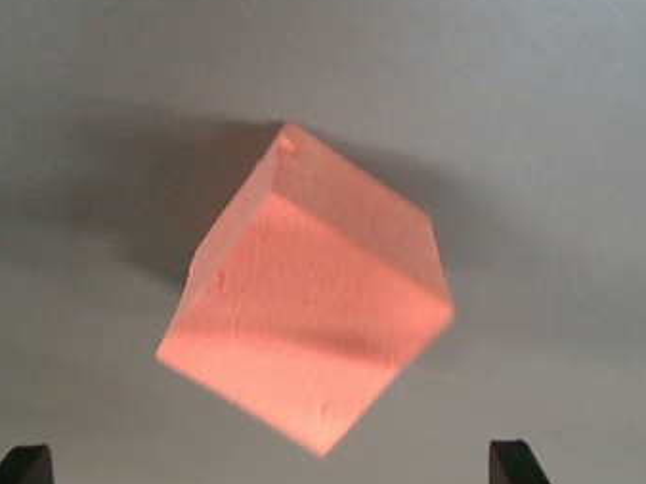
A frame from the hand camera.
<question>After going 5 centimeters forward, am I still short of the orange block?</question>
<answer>no</answer>
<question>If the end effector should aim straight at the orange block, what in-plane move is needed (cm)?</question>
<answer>right 0.9; up 2.9</answer>
